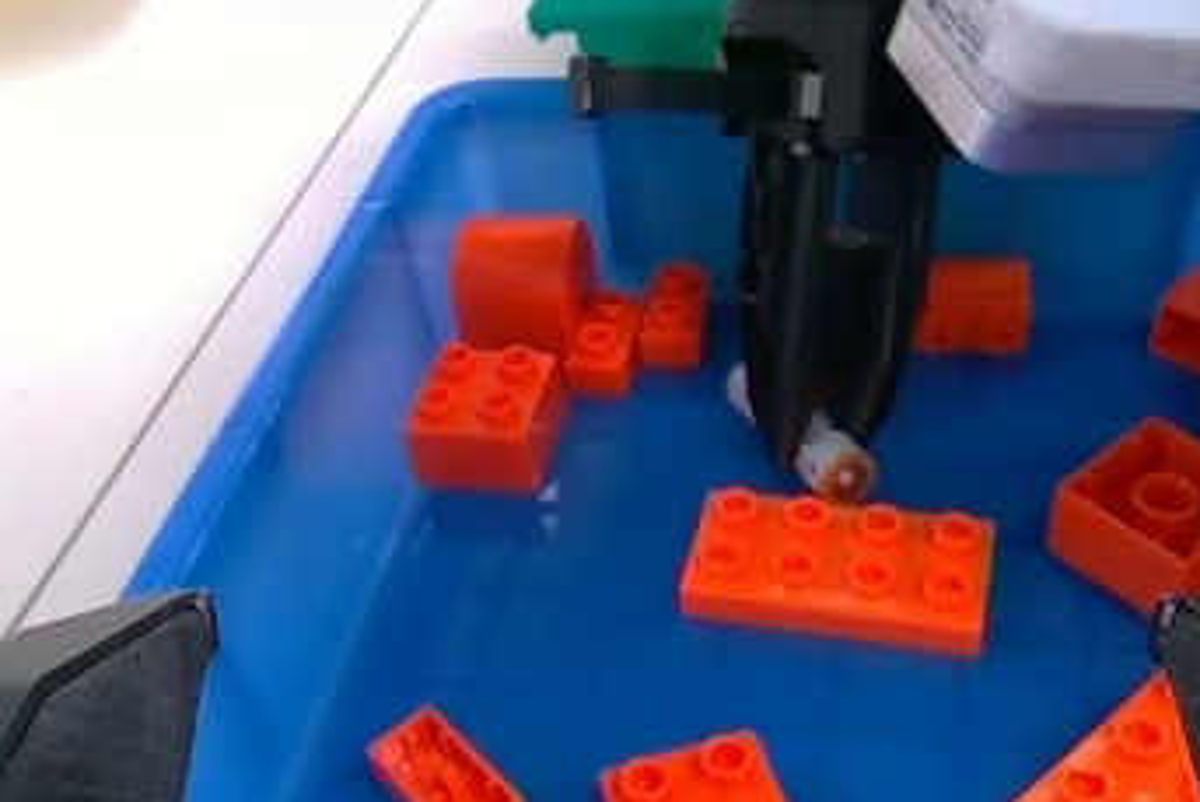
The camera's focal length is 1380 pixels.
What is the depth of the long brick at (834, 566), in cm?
27.9
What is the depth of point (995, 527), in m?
0.296
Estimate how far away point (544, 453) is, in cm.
32.8
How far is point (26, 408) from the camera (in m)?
0.391
